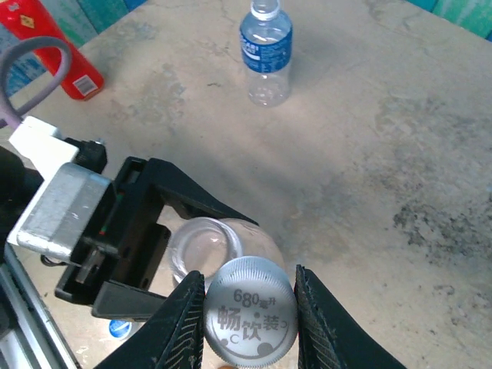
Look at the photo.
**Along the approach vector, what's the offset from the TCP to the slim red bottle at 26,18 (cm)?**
Approx. 33.6 cm.

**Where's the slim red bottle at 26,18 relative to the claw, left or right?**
Left.

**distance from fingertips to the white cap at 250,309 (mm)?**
Approx. 10 mm.

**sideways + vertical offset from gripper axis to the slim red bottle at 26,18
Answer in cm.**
Left by 27.0 cm; up by 8.1 cm.

